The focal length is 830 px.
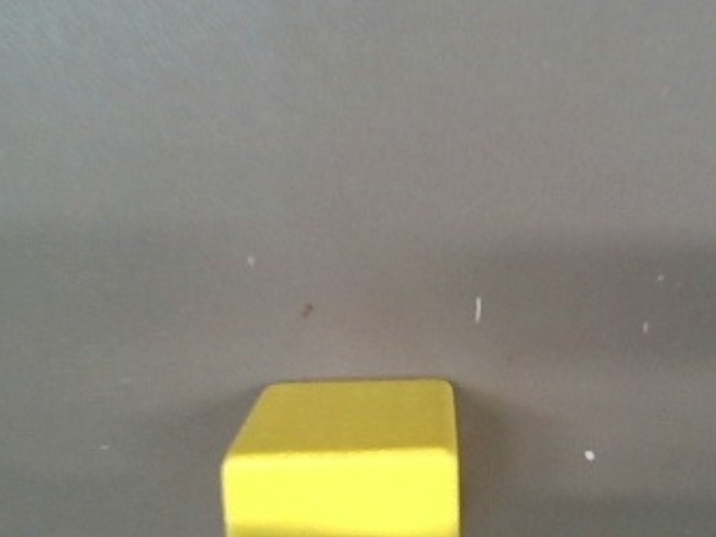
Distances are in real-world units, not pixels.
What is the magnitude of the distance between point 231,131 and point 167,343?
0.059 m

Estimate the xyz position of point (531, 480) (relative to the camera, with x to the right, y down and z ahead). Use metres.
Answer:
(0.047, 0.058, 0.220)

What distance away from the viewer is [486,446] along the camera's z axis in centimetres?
22.0

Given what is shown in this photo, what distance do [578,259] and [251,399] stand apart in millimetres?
94

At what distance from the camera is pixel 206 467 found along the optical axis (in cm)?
23.1

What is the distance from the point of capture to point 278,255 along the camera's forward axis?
0.217 meters

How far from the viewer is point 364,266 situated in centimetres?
21.5

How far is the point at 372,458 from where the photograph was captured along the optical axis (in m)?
0.173

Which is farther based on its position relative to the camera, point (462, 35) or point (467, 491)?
point (467, 491)

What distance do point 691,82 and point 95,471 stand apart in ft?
0.618

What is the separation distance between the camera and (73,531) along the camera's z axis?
24.0 cm

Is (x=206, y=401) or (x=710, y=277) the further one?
(x=206, y=401)

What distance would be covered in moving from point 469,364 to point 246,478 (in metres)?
0.070

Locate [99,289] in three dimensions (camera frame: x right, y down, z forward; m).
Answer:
(-0.067, 0.006, 0.225)

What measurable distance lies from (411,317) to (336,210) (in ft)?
0.110

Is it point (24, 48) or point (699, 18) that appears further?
point (24, 48)

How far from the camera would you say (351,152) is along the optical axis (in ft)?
0.689

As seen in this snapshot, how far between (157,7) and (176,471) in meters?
0.122

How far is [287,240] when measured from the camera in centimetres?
21.6

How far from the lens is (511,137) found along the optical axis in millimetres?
204

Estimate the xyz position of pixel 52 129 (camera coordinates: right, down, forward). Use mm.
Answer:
(-76, -35, 219)
